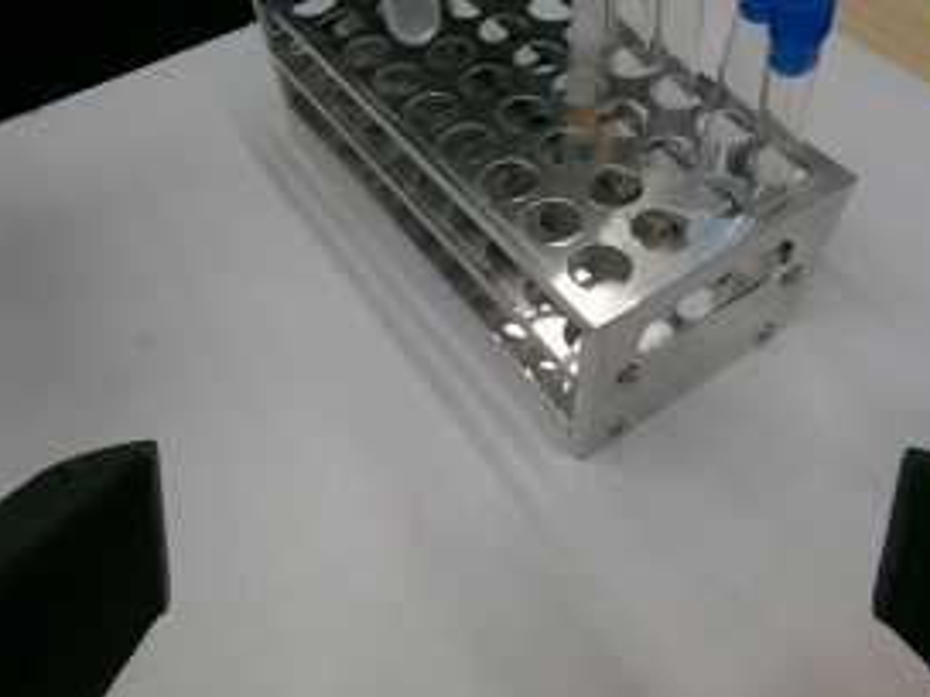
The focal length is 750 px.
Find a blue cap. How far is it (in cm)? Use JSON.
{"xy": [788, 35], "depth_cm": 19.6}
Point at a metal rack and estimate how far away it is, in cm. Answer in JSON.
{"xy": [627, 278], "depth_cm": 21.2}
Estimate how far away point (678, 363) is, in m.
0.251
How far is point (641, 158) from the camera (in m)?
0.235
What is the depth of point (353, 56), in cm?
29.0
